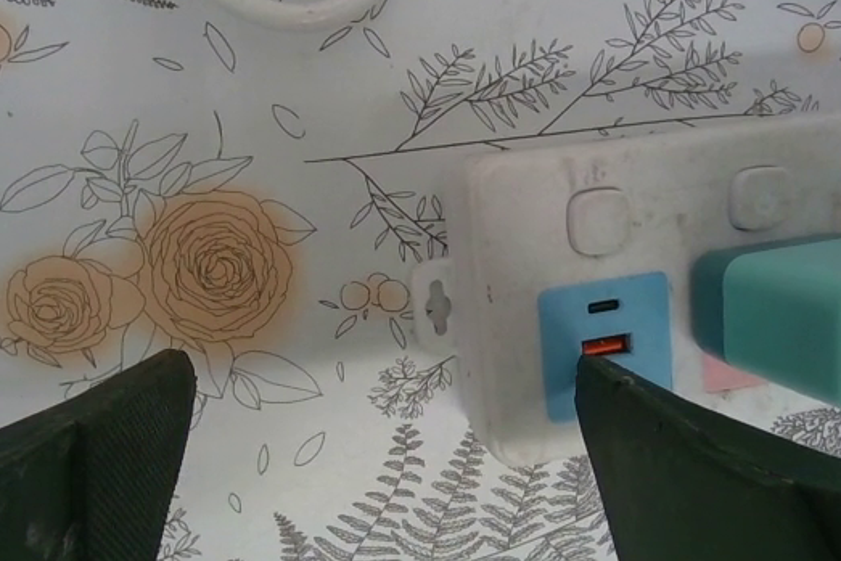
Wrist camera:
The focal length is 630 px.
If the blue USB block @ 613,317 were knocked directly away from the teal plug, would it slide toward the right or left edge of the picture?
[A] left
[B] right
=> A
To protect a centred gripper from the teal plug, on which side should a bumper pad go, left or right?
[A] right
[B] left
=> A
